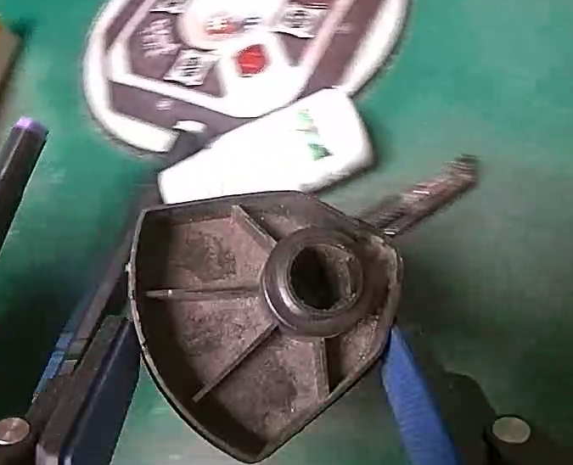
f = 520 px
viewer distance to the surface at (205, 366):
0.110 m.
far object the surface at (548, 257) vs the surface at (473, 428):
The surface at (548, 257).
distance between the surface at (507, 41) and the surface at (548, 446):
0.206 m.
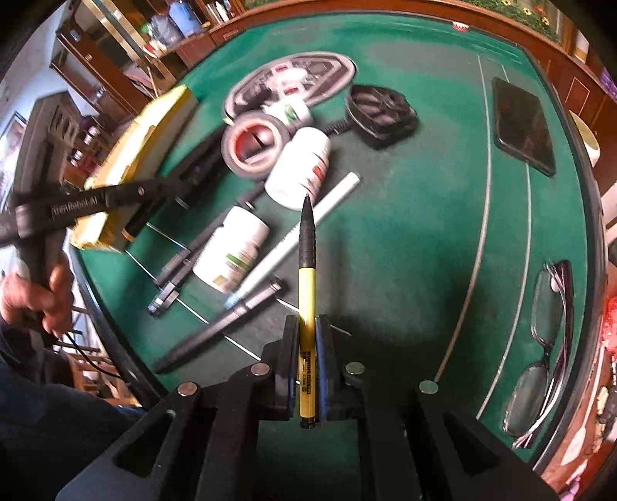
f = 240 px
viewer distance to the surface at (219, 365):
0.160 m.
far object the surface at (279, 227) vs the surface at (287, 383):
The surface at (279, 227).
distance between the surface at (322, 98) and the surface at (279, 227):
0.166 m.
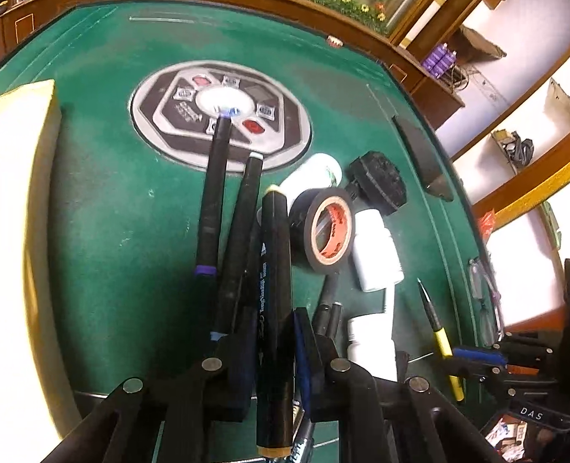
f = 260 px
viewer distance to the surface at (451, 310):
0.243 m.
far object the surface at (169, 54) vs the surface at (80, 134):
The surface at (169, 54).
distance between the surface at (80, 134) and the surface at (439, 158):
0.533 m.
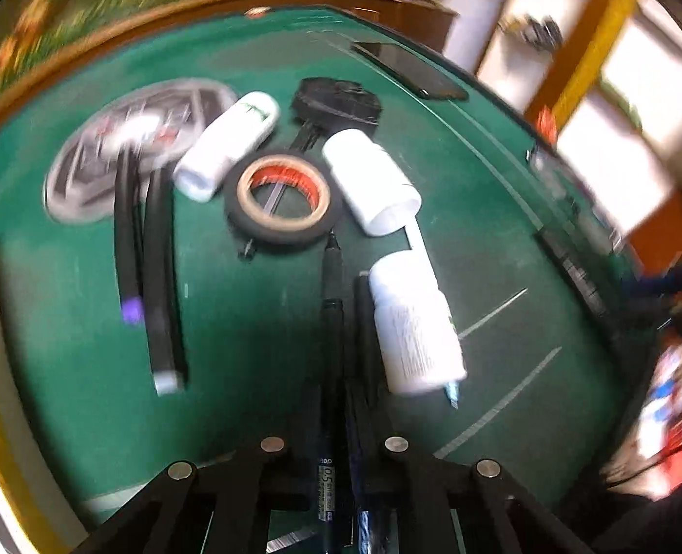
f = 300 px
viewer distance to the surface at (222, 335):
0.126 m.
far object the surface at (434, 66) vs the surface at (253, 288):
The surface at (434, 66).
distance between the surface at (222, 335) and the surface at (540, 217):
0.244 m.
